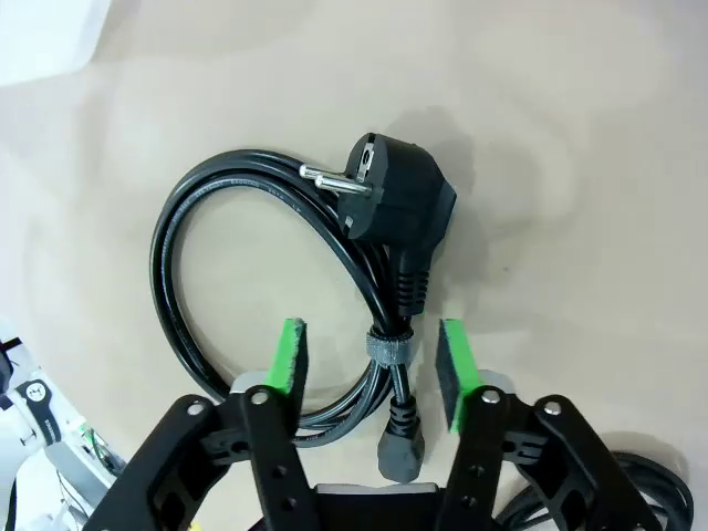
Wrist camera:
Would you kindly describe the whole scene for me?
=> A black power cable with a two-pin plug lies on a pale beige surface, wound into a loop and held with a grey strap. Two black gripper fingers with green edges reach in from the bottom of the view. Part of a white and black machine is visible at the lower left, and another black cable is at the lower right.
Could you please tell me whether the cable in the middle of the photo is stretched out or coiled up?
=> The cable is coiled up into a loop.
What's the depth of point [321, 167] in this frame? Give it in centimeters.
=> Estimated at 16.4 cm.
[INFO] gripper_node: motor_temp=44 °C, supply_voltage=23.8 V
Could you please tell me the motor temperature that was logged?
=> It was 44 °C.
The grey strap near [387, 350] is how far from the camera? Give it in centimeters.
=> Depth: 15.5 cm.
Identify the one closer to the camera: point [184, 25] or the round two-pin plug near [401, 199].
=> I'd say the round two-pin plug near [401, 199].
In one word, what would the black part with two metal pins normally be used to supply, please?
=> Electricity
